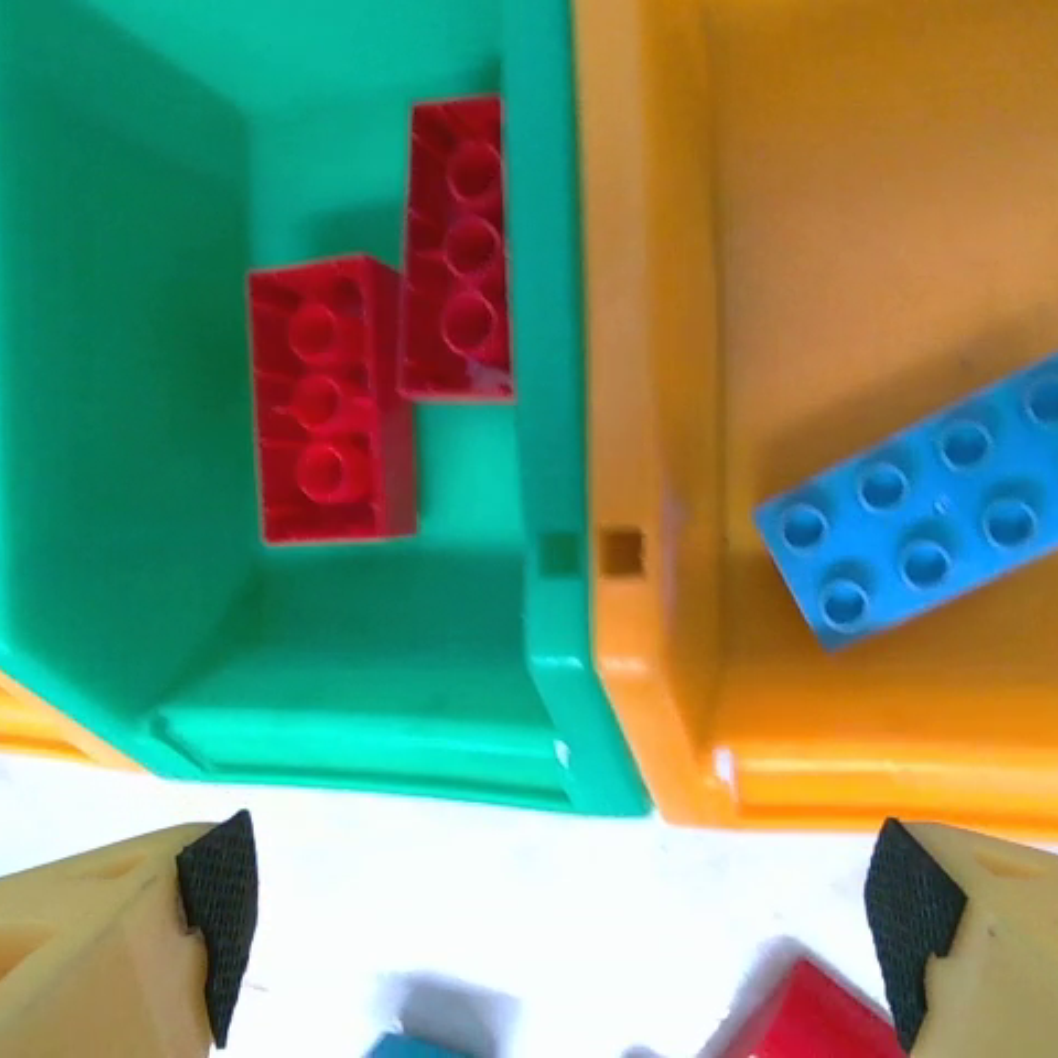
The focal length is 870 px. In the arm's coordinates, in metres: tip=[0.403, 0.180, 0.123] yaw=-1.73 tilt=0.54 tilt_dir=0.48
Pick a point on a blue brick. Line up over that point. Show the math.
Blue brick: at (957, 499)
Spot straight below the gripper: (658, 751)
Offset right in the image ~ 0.047 m
Offset up in the image ~ 0.041 m
Image right, in the arm's axes = (cos(yaw), sin(yaw)) = (cos(-1.73), sin(-1.73)) = (-0.159, -0.987)
Image up, in the arm's axes = (-sin(yaw), cos(yaw)) = (0.987, -0.159)
Move = offset right * image right + offset up * image up = 0.047 * (-0.159, -0.987) + 0.041 * (0.987, -0.159) = (0.033, -0.053) m
Goal = tip + move = (0.403, 0.180) + (0.033, -0.053) = (0.436, 0.127) m
Distance to move = sqrt(0.033**2 + (-0.053)**2) = 0.062 m
Lined up before moving (within 0.02 m)? 0.062 >= 0.02, so no
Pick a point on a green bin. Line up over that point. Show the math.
Green bin: at (91, 265)
Spot straight below the gripper: (658, 751)
Offset right in the image ~ -0.119 m
Offset up in the image ~ 0.090 m
Image right, in the arm's axes = (cos(yaw), sin(yaw)) = (cos(-1.73), sin(-1.73)) = (-0.159, -0.987)
Image up, in the arm's axes = (-sin(yaw), cos(yaw)) = (0.987, -0.159)
Move = offset right * image right + offset up * image up = -0.119 * (-0.159, -0.987) + 0.090 * (0.987, -0.159) = (0.108, 0.103) m
Goal = tip + move = (0.403, 0.180) + (0.108, 0.103) = (0.511, 0.283) m
Distance to move = sqrt(0.108**2 + 0.103**2) = 0.149 m
Lined up before moving (within 0.02 m)? 0.149 >= 0.02, so no
